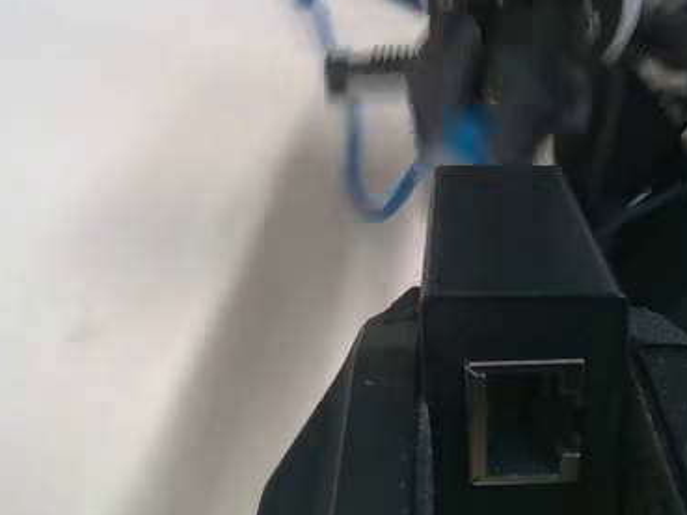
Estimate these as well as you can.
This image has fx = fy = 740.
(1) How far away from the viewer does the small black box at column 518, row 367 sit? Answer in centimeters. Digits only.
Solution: 7.0
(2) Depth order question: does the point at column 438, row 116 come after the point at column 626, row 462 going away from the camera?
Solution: Yes
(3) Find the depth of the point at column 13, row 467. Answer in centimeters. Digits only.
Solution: 17.5
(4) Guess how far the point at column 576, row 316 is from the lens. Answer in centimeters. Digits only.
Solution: 6.9
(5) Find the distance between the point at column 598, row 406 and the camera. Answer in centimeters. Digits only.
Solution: 6.9
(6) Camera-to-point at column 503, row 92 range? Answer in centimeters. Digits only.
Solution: 18.0
